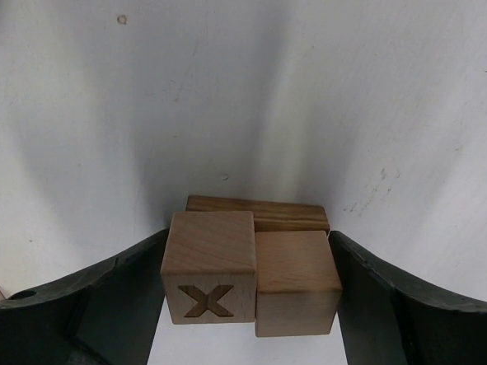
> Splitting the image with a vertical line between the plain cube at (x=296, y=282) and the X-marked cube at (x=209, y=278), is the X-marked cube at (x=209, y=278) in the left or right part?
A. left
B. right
A. left
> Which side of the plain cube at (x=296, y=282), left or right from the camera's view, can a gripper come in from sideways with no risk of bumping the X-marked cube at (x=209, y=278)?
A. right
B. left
A. right
